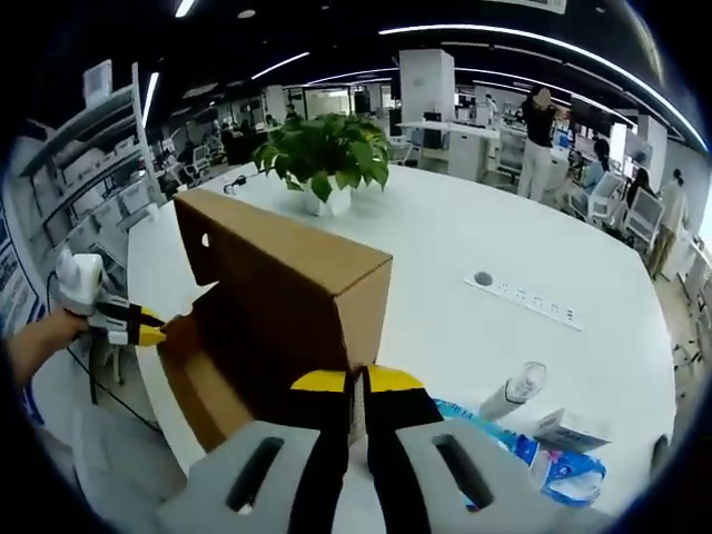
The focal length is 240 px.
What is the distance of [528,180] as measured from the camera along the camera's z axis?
1.911 meters

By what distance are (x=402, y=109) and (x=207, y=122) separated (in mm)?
4799

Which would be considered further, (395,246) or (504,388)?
(395,246)

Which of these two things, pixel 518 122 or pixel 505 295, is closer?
pixel 505 295

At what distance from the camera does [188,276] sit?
1.636 ft

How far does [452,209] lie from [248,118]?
6309 mm

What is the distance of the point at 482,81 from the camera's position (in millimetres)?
3854

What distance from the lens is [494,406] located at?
0.192 m

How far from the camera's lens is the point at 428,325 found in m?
0.351

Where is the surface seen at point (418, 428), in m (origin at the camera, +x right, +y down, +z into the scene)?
(0.018, 0.050, 0.056)

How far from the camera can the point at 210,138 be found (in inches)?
174.90

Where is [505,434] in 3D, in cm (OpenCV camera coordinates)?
(16.5, 19.1, 16.8)

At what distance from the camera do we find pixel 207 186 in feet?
3.933

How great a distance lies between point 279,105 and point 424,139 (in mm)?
3988

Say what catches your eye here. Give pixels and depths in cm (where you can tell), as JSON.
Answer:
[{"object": "blue packet", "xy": [534, 462]}, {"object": "potted plant", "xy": [328, 150], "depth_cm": 50.7}, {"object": "little carton", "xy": [567, 426]}, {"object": "small bottle", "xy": [514, 392], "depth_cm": 16.6}]

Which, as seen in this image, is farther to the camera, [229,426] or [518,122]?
[518,122]

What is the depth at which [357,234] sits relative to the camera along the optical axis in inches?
22.74

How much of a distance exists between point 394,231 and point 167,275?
648mm
